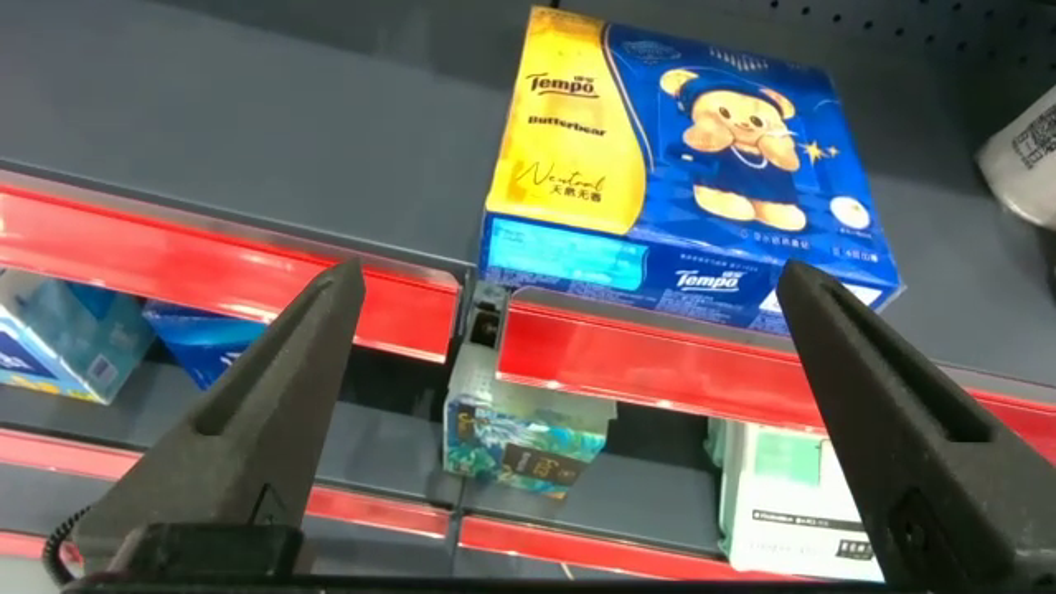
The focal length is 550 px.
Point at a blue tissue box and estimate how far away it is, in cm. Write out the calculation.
Location: (677, 165)
Edges: (501, 141), (882, 226)
Apparent size = sqrt((882 - 501)^2 + (226 - 141)^2) = 390 px
Actual size ≈ 15.5 cm
Depth = focal length * actual size / apparent size = 550 * 15.5 / 390 = 21.9 cm
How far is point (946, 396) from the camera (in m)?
0.083
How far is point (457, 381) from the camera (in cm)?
43.1
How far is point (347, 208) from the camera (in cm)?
23.9
